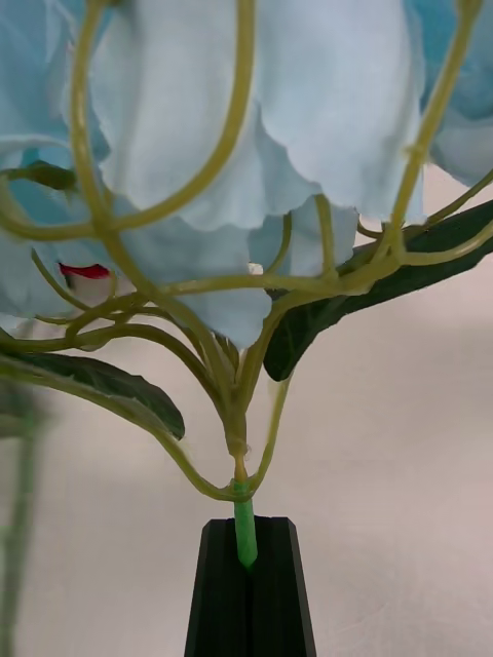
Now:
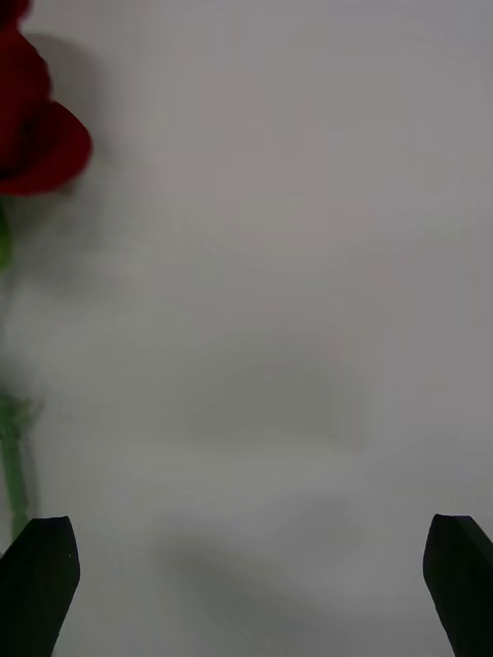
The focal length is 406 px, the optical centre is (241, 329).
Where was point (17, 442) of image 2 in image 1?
[32, 441]
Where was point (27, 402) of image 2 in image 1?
[47, 412]
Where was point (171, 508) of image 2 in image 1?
[138, 511]
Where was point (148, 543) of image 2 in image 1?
[115, 535]
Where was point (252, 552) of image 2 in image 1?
[191, 555]
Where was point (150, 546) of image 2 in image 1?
[116, 538]
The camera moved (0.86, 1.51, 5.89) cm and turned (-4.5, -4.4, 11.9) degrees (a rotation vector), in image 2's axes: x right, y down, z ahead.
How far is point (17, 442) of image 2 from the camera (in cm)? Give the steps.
In image 1: (32, 441)
Lens distortion: small
Without the rotation = (32, 441) rotated by (4.5, 4.4, -11.9) degrees = (96, 440)
Disparity in x = 96 - 17 = 79 px
Pixels from centre = 96 - 241 = -145 px
Depth = (focal length * move right - pixels from centre * move ahead) / disparity = (406 * 0.86 - (-145) * 5.89) / 79 = (349.16 - (-854.05)) / 79 = 1203.21 / 79 = 15.2 cm
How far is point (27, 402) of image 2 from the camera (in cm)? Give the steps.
In image 1: (47, 412)
Lens distortion: small
Without the rotation = (47, 412) rotated by (4.5, 4.4, -11.9) degrees = (103, 411)
Disparity in x = 103 - 27 = 76 px
Pixels from centre = 103 - 241 = -138 px
Depth = (focal length * move right - pixels from centre * move ahead) / disparity = (406 * 0.86 - (-138) * 5.89) / 76 = (349.16 - (-812.82)) / 76 = 1161.98 / 76 = 15.3 cm
